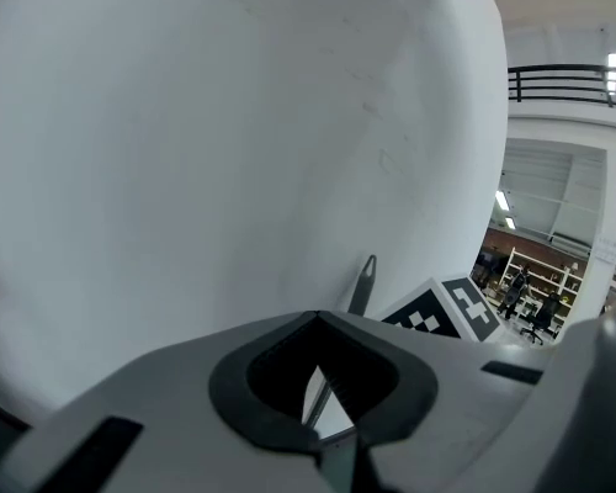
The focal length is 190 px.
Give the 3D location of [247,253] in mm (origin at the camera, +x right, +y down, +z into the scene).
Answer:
(-57, 7, 170)

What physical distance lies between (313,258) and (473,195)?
0.445 m

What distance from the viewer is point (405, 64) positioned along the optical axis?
159mm

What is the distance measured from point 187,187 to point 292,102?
0.115 metres

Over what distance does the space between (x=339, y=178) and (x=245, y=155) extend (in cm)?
9.5

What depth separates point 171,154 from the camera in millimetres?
114

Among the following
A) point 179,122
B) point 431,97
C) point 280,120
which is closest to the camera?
point 179,122

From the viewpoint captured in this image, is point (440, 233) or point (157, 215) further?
point (440, 233)

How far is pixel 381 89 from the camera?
16.1cm

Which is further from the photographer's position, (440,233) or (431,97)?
(440,233)

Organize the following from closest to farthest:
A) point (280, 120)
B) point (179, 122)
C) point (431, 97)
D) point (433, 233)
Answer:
point (179, 122) < point (280, 120) < point (431, 97) < point (433, 233)

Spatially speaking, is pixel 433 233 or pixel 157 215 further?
pixel 433 233

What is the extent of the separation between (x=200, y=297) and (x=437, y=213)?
378mm

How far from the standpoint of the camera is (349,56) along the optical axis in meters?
0.132

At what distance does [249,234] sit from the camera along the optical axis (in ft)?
0.540

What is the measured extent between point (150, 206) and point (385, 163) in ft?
0.801

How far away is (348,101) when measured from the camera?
153mm

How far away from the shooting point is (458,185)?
29.9cm

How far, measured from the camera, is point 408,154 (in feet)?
0.697

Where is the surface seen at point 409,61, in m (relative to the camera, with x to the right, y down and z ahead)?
(0.138, -0.250, 0.158)

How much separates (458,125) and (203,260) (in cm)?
45.6

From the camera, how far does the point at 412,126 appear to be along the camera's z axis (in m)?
0.198

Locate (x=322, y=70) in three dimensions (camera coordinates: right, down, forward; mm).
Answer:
(12, -167, 131)
